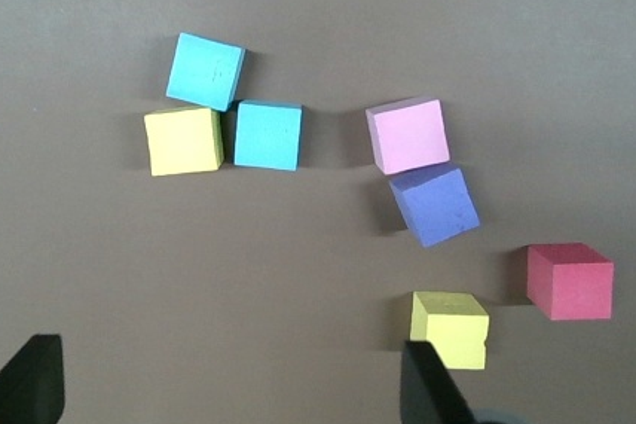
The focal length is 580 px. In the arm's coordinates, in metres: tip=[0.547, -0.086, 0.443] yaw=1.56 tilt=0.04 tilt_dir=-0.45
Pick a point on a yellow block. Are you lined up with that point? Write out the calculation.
Yellow block: at (183, 134)
Where the gripper would land: (265, 167)
Error right in the picture ≈ -0.077 m
Error up in the picture ≈ 0.033 m
Picture right, in the arm's axes = (cos(yaw), sin(yaw)) = (cos(1.56), sin(1.56)) = (0.011, 1.000)
Picture up, in the arm's axes = (-sin(yaw), cos(yaw)) = (-1.000, 0.011)
Move = error right × picture right + error up × picture up = -0.077 × (0.011, 1.000) + 0.033 × (-1.000, 0.011) = (-0.034, -0.077) m
New position = tip + move = (0.547, -0.086) + (-0.034, -0.077) = (0.513, -0.163) m
Distance to move = √((-0.034)² + (-0.077)²) = 0.084 m
Lined up (within 0.02 m)? 0.084 ≥ 0.02, so no
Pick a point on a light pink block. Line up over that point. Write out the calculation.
Light pink block: at (407, 131)
Where the gripper would land: (265, 167)
Error right in the picture ≈ 0.135 m
Error up in the picture ≈ 0.031 m
Picture right, in the arm's axes = (cos(yaw), sin(yaw)) = (cos(1.56), sin(1.56)) = (0.011, 1.000)
Picture up, in the arm's axes = (-sin(yaw), cos(yaw)) = (-1.000, 0.011)
Move = error right × picture right + error up × picture up = 0.135 × (0.011, 1.000) + 0.031 × (-1.000, 0.011) = (-0.030, 0.135) m
New position = tip + move = (0.547, -0.086) + (-0.030, 0.135) = (0.517, 0.049) m
Distance to move = √((-0.030)² + 0.135²) = 0.138 m
Lined up to begin with (within 0.02 m)? 0.138 ≥ 0.02, so no
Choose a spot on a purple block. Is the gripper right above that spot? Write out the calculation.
Purple block: at (434, 201)
Where the gripper would land: (265, 167)
Error right in the picture ≈ 0.161 m
Error up in the picture ≈ -0.037 m
Picture right, in the arm's axes = (cos(yaw), sin(yaw)) = (cos(1.56), sin(1.56)) = (0.011, 1.000)
Picture up, in the arm's axes = (-sin(yaw), cos(yaw)) = (-1.000, 0.011)
Move = error right × picture right + error up × picture up = 0.161 × (0.011, 1.000) + (-0.037) × (-1.000, 0.011) = (0.039, 0.161) m
New position = tip + move = (0.547, -0.086) + (0.039, 0.161) = (0.586, 0.075) m
Distance to move = √(0.039² + 0.161²) = 0.166 m
Lined up (within 0.02 m)? 0.166 ≥ 0.02, so no
